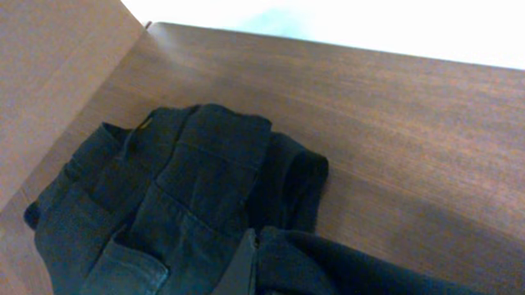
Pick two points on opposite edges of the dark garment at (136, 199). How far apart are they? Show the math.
True size ≈ 26.2 cm
Edges: (37, 200), (318, 198)
Apparent size = √((318 − 37)² + (200 − 198)²) = 281 px
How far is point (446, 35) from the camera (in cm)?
24.0
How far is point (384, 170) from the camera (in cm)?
23.3
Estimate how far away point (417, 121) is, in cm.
24.2
